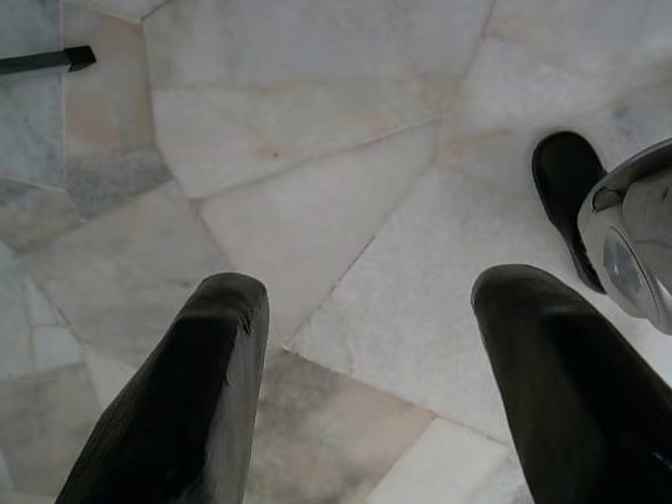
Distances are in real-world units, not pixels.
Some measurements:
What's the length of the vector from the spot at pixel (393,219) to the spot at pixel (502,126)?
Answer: 16.9 centimeters
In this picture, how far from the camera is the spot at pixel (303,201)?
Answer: 66.8 centimeters
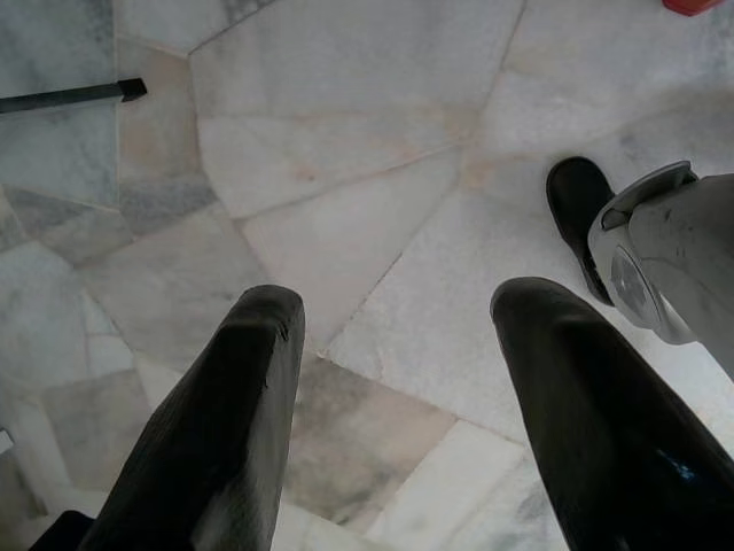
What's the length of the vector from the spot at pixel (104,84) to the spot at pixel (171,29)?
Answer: 13.7 centimeters
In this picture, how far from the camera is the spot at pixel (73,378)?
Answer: 89.3 centimeters
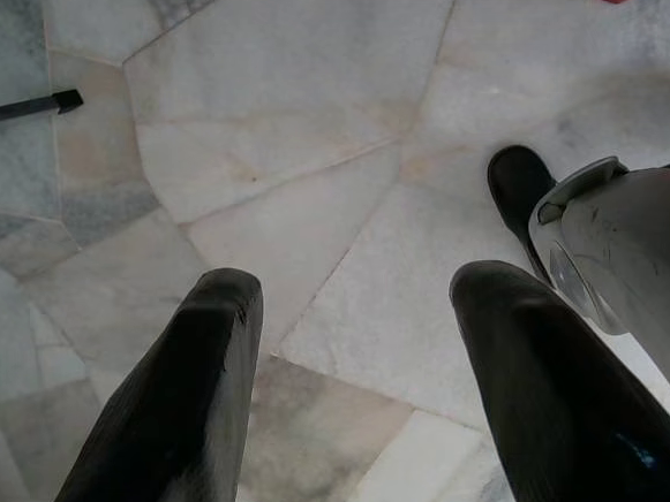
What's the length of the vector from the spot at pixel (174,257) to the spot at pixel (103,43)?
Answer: 31.2 centimeters
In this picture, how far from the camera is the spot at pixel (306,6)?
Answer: 58.5 centimeters
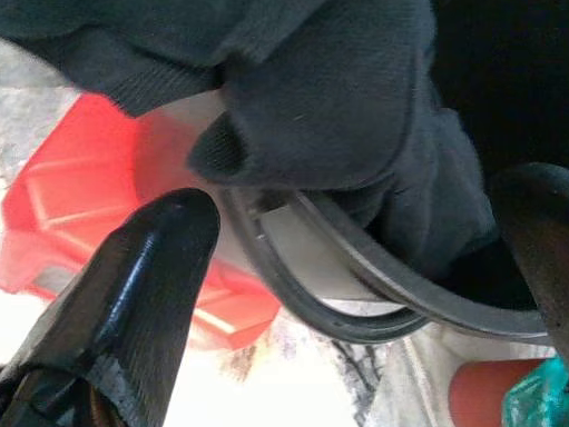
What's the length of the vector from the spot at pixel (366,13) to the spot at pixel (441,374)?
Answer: 110.5 centimeters
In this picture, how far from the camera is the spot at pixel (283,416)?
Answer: 86.1 centimeters
